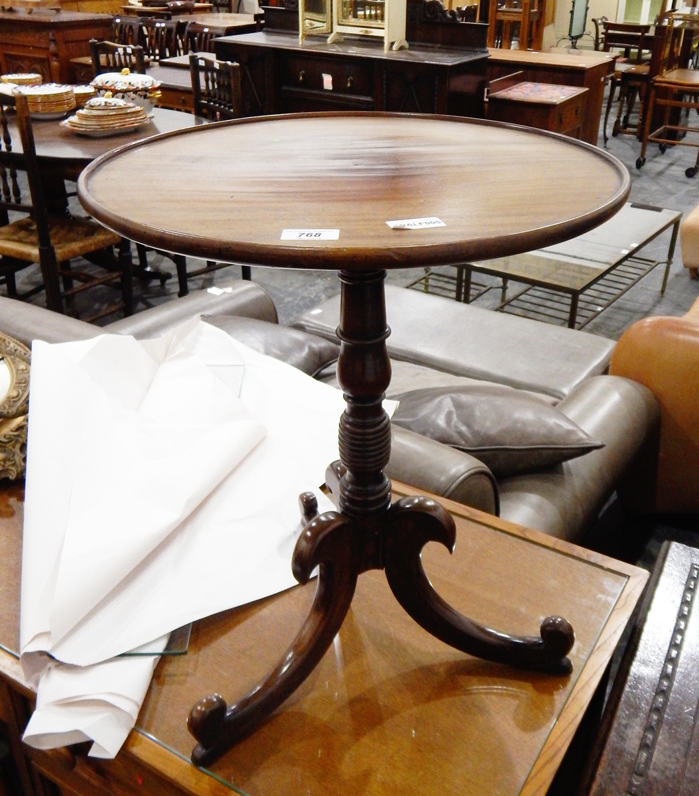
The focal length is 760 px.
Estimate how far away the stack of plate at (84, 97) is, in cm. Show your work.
Edges: (74, 94), (96, 94)
True size ≈ 9.4 cm
Apparent size = 96 - 74 = 22 px
Distance = focal length * true size / apparent size = 760 * 9.4 / 22 = 324.7 cm
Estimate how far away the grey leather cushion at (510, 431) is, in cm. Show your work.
Edges: (393, 397), (603, 446)
True size ≈ 37.2 cm
Apparent size = sqrt((603 - 393)^2 + (446 - 397)^2) = 216 px
Distance = focal length * true size / apparent size = 760 * 37.2 / 216 = 130.9 cm
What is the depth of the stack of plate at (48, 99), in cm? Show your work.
Edges: (14, 94), (73, 88)
True size ≈ 24.7 cm
Apparent size = sqrt((73 - 14)^2 + (94 - 88)^2) = 59 px
Distance = focal length * true size / apparent size = 760 * 24.7 / 59 = 318.2 cm
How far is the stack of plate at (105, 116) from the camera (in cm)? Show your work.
Edges: (61, 121), (148, 121)
True size ≈ 32.9 cm
Apparent size = 148 - 61 = 87 px
Distance = focal length * true size / apparent size = 760 * 32.9 / 87 = 287.4 cm
